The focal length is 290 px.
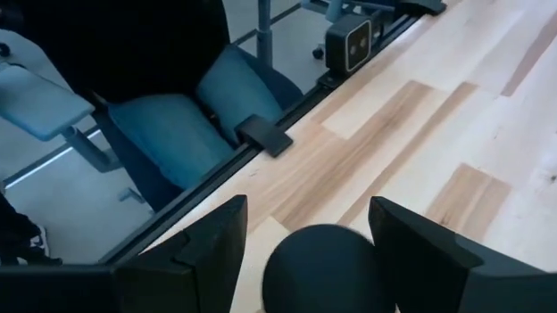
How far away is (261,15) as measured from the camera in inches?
21.37

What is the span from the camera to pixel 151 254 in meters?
0.06

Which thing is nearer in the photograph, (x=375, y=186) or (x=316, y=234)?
(x=316, y=234)

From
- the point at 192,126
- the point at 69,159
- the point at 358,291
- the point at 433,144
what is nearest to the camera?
the point at 358,291

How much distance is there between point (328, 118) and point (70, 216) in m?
1.14

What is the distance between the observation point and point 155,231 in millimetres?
233

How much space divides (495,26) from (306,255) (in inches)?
15.83

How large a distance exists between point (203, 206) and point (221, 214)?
165 mm

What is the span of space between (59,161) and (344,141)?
140.8 cm

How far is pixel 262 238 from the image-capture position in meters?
0.22

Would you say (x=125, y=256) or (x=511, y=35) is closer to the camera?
(x=125, y=256)

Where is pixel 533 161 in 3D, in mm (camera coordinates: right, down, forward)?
(202, 4, 225)

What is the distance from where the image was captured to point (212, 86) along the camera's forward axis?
64.6 cm

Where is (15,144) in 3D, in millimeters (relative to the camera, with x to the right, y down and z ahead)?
(-1254, -55, 1386)

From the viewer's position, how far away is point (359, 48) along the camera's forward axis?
0.31m

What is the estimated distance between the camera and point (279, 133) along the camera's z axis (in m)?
0.27

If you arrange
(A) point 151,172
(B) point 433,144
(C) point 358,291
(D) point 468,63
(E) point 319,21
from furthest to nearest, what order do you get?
(E) point 319,21
(A) point 151,172
(D) point 468,63
(B) point 433,144
(C) point 358,291

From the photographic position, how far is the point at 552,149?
23.0cm

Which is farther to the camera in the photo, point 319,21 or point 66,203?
point 319,21

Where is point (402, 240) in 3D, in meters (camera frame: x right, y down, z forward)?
(0.035, 0.024, 0.081)

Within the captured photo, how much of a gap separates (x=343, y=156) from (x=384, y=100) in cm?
8.5

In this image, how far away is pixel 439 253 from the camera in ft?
0.21

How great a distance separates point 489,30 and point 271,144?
302mm
